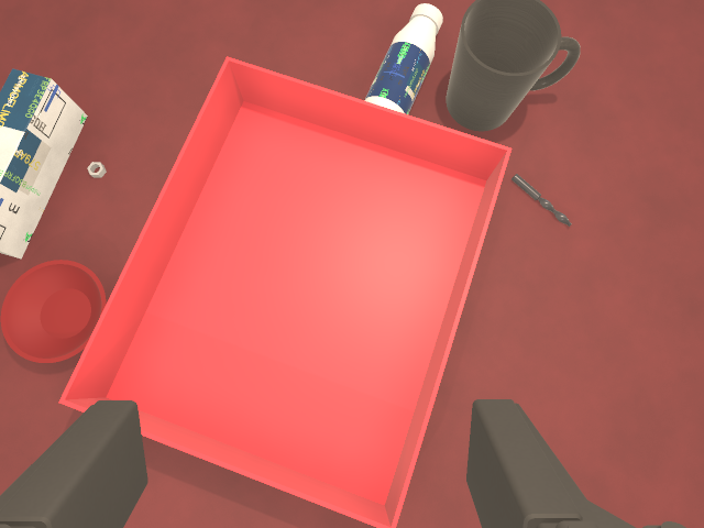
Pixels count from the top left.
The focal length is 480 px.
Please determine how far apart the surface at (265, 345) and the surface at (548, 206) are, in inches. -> 11
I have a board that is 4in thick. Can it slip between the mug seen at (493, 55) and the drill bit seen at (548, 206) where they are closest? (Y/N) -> N.
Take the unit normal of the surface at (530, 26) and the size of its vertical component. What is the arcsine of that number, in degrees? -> 4
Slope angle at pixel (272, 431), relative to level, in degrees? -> 0
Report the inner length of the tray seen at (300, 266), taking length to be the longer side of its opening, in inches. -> 12
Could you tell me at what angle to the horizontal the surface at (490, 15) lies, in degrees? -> 86
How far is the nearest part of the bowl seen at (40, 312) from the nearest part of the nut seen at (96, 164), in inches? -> 3
